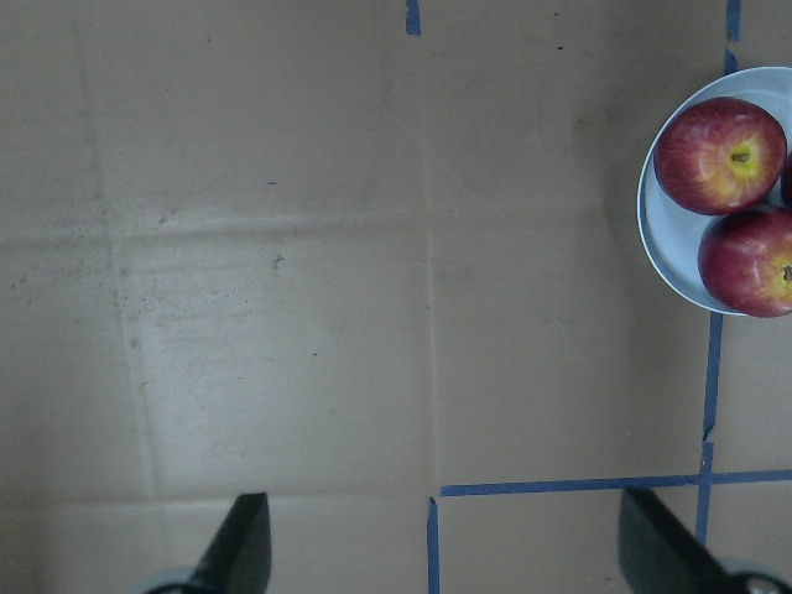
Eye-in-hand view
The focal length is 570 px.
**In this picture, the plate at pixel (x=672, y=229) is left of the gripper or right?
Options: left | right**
right

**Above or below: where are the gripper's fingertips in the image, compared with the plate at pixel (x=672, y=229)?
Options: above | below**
below

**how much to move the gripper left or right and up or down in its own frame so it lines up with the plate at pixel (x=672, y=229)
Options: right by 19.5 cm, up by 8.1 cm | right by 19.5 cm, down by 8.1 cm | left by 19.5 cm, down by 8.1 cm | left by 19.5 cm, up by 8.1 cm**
right by 19.5 cm, up by 8.1 cm

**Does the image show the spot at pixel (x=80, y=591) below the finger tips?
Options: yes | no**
yes

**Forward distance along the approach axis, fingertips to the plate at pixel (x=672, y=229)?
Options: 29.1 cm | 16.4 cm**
29.1 cm

